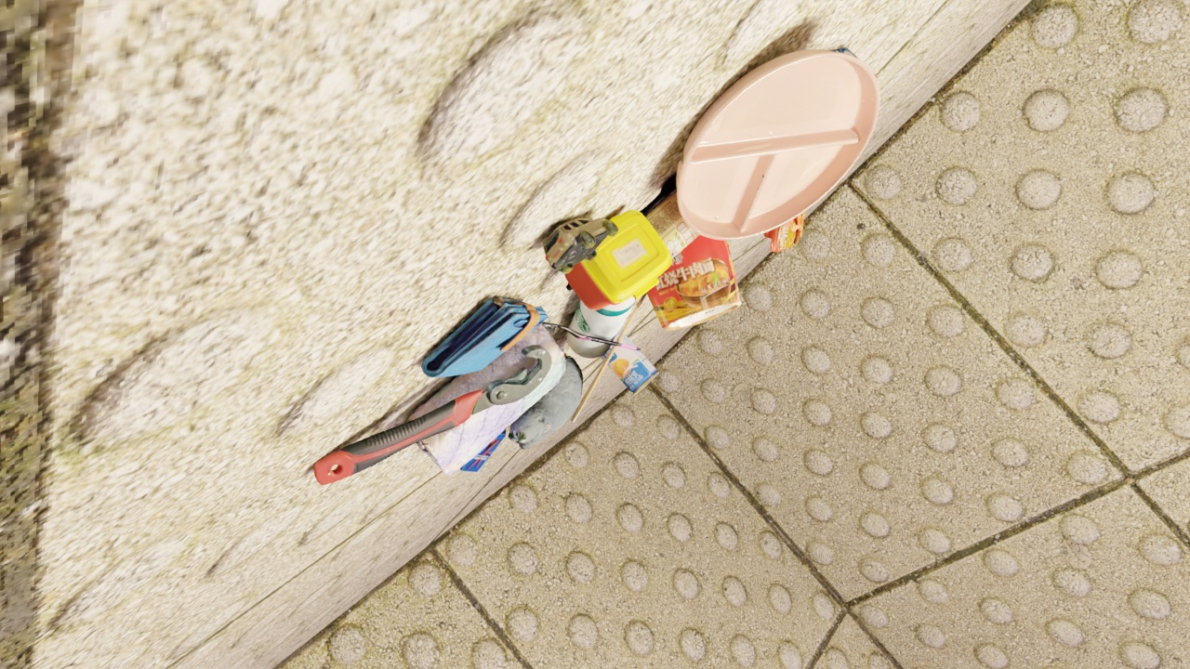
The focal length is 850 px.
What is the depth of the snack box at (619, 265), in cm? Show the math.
Edges: (654, 228), (587, 306)
Real size ≈ 10.7 cm
Size in the image = √((654 − 587)² + (306 − 228)²) = 103 px
Depth = focal length × real size ÷ size in the image = 850 × 10.7 ÷ 103 = 88.3 cm
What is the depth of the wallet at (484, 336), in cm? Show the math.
Edges: (429, 377), (526, 303)
Real size ≈ 12.0 cm
Size in the image = √((526 − 429)² + (377 − 303)²) = 122 px
Depth = focal length × real size ÷ size in the image = 850 × 12.0 ÷ 122 = 83.6 cm
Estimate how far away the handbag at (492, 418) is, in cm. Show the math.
Edges: (425, 451), (555, 342)
Real size ≈ 19.8 cm
Size in the image = √((555 − 425)² + (451 − 342)²) = 170 px
Depth = focal length × real size ÷ size in the image = 850 × 19.8 ÷ 170 = 99.0 cm
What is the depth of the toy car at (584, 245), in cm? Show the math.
Edges: (545, 258), (611, 219)
Real size ≈ 6.9 cm
Size in the image = √((611 − 545)² + (258 − 219)²) = 77 px
Depth = focal length × real size ÷ size in the image = 850 × 6.9 ÷ 77 = 76.2 cm
